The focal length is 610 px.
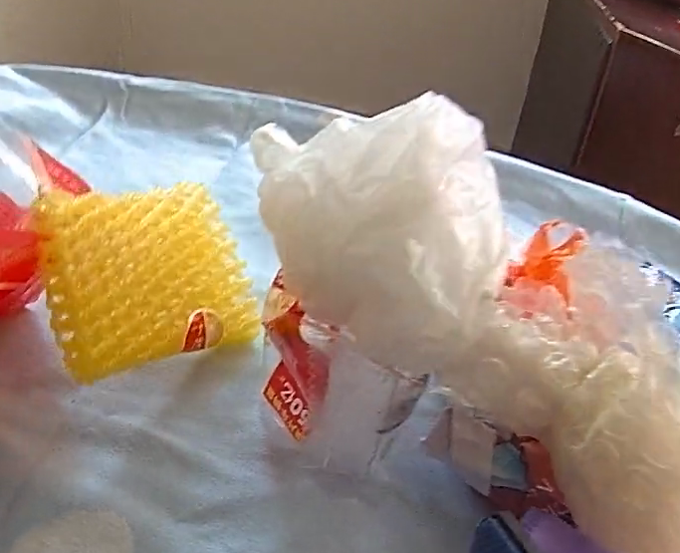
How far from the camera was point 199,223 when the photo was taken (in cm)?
19.7

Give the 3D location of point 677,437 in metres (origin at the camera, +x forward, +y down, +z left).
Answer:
(0.127, 0.035, -0.082)

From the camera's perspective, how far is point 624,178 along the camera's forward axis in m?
0.561

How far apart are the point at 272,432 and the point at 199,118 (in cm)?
20.7

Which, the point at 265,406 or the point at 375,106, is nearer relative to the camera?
the point at 265,406

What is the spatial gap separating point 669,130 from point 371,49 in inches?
33.56

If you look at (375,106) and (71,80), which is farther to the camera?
(375,106)

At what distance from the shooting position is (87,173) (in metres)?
0.289

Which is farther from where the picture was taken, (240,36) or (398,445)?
(240,36)

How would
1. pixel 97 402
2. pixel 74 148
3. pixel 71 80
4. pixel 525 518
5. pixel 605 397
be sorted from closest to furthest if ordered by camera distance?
pixel 605 397 → pixel 525 518 → pixel 97 402 → pixel 74 148 → pixel 71 80

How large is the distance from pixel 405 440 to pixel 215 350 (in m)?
0.073

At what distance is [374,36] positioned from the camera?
1.239 m

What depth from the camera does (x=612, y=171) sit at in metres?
0.561

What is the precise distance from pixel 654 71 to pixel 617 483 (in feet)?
1.618

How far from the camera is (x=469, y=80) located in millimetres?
1255

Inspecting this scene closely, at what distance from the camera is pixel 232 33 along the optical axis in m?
1.296

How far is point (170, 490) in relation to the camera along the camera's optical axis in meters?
0.165

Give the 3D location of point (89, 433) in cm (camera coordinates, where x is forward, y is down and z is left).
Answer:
(17.4, 4.8, 7.7)

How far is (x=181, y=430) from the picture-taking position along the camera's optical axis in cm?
18.1

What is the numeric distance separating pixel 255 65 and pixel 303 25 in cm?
15.5

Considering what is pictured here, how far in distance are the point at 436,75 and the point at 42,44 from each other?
0.821 meters

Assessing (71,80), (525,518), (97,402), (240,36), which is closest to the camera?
(525,518)

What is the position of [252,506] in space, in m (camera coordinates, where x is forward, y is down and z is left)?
(0.166, 0.066, 0.024)
